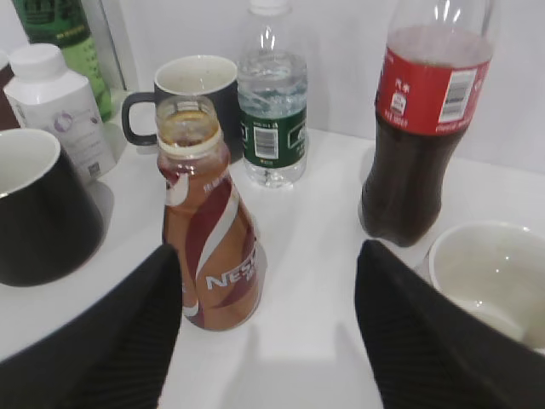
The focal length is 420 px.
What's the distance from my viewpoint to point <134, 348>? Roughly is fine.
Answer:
From the viewpoint of this photo, point <134, 348> is 8 centimetres away.
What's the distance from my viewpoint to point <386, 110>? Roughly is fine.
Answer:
From the viewpoint of this photo, point <386, 110> is 25 centimetres away.
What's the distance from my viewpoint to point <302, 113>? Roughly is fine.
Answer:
From the viewpoint of this photo, point <302, 113> is 35 centimetres away.
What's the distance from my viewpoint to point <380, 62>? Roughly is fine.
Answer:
From the viewpoint of this photo, point <380, 62> is 37 centimetres away.
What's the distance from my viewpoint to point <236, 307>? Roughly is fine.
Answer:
From the viewpoint of this photo, point <236, 307> is 25 centimetres away.
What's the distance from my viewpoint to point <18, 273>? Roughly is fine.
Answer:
From the viewpoint of this photo, point <18, 273> is 29 centimetres away.
